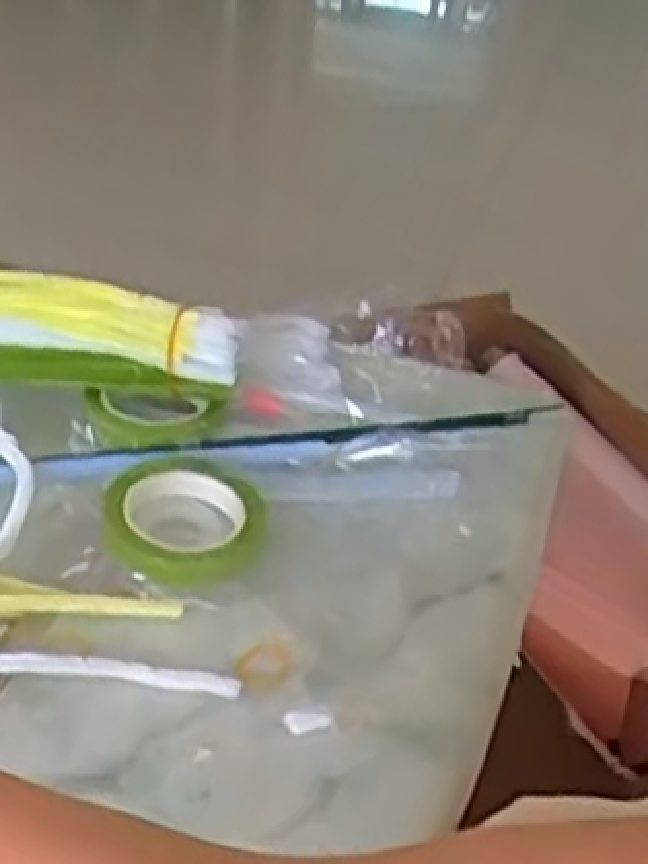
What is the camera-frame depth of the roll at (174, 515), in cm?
49.1
